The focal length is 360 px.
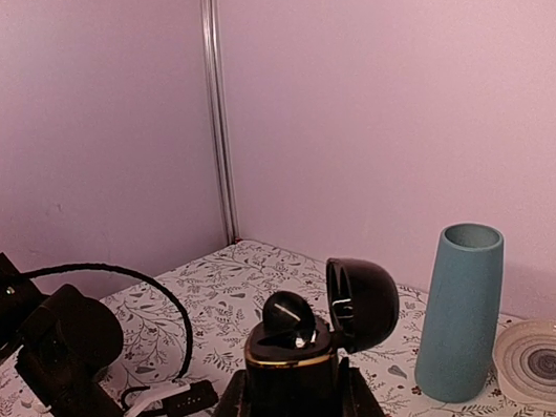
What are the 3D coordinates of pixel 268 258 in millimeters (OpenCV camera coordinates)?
(-24, 120, 844)

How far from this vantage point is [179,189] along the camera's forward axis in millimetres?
889

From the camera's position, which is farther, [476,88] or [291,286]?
[291,286]

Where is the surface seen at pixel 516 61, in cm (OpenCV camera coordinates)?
(34.5, -21.3, 40.6)

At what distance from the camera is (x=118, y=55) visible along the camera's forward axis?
706mm

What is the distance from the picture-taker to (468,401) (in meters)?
0.359

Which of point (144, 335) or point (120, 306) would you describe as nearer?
point (144, 335)

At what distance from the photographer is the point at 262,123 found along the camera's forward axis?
82.3 cm

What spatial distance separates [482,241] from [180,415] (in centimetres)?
35.7

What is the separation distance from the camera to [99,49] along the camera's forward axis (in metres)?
0.672

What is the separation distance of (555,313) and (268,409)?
59.9 centimetres

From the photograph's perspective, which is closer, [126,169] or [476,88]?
[476,88]

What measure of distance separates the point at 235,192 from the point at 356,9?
569mm

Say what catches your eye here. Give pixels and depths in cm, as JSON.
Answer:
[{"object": "charging case", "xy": [290, 387], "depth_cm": 6.9}]

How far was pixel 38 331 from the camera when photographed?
8.62 inches

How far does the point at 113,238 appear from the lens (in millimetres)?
778

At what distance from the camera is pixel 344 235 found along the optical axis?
73.6cm

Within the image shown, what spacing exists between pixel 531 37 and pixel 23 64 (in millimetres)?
903
